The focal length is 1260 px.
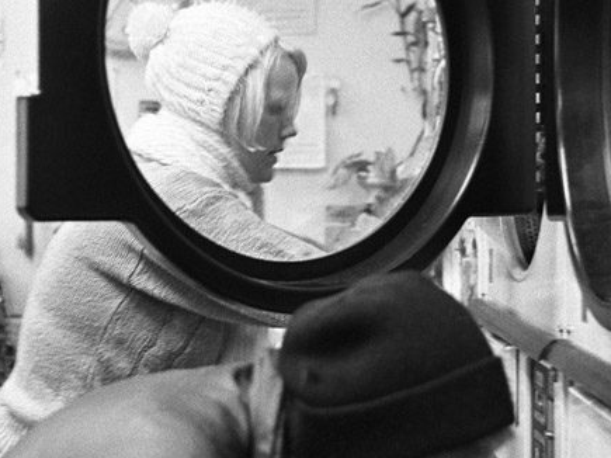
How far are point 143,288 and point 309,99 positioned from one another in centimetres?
209

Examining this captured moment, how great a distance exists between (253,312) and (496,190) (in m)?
0.33

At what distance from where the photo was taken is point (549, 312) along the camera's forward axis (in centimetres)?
161

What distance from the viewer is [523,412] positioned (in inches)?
71.8

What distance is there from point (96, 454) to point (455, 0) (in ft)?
2.41

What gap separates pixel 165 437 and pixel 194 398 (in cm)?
10

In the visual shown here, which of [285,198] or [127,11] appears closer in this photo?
[127,11]

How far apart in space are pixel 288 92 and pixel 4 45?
2.34 metres

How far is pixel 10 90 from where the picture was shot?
3.97 metres

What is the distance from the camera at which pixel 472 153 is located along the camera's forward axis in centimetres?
152

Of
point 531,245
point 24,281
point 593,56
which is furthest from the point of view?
point 24,281

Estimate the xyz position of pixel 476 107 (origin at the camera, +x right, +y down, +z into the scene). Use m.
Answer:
(0.21, -0.15, 1.51)

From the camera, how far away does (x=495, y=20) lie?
150 cm

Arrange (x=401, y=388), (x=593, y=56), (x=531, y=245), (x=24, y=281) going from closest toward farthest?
1. (x=401, y=388)
2. (x=593, y=56)
3. (x=531, y=245)
4. (x=24, y=281)

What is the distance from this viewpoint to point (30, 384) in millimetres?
1790

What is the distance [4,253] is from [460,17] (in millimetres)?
2755

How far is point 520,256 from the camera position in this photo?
5.94 feet

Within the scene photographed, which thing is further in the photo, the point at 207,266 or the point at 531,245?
the point at 531,245

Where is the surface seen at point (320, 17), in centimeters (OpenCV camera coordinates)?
(3, -39, 231)

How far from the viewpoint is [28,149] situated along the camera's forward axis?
1.40 m

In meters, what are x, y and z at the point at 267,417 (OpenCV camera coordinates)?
(-0.04, 0.18, 1.21)

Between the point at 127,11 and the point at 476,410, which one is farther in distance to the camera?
the point at 127,11

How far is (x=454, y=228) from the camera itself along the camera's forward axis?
5.06 ft
